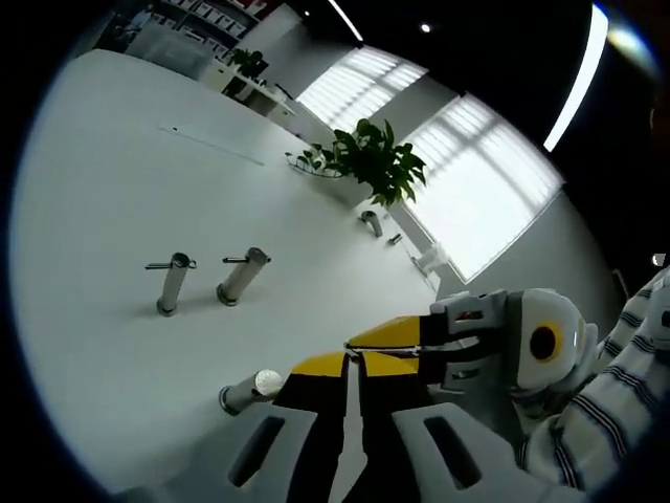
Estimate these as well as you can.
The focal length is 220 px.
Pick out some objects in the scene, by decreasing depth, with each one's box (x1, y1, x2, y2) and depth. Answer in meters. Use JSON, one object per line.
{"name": "green potted plant", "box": [286, 118, 425, 207], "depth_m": 0.750}
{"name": "silver metal cylinder", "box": [217, 247, 271, 306], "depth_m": 0.184}
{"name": "silver metal cylinder", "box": [157, 253, 192, 316], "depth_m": 0.109}
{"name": "silver metal cylinder", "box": [219, 369, 284, 416], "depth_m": 0.103}

